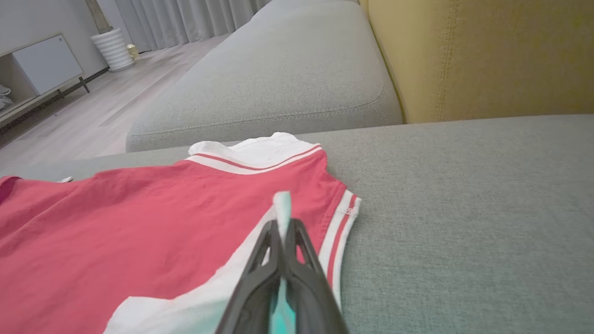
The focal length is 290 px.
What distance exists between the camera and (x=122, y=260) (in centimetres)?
19.9

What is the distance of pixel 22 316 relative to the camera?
0.570 ft

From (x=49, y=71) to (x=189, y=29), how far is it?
180.9 cm

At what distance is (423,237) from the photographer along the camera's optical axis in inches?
7.30

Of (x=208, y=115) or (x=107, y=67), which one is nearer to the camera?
(x=208, y=115)

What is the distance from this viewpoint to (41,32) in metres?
2.494

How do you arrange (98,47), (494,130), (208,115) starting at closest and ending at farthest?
(494,130) < (208,115) < (98,47)

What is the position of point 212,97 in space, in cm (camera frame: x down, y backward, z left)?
(-13.7, -58.3, 16.8)

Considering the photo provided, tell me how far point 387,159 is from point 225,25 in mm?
3796

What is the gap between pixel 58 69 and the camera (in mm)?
2263

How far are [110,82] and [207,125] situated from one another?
2818mm

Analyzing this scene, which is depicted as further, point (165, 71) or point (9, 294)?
point (165, 71)

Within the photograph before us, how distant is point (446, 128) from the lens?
0.319 m

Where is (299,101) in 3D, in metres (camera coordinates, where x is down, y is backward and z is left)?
(-0.114, -0.521, -0.003)

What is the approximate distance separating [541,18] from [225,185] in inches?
15.55

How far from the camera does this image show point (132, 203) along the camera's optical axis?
0.258m

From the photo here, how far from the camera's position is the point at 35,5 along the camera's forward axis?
2.468 metres
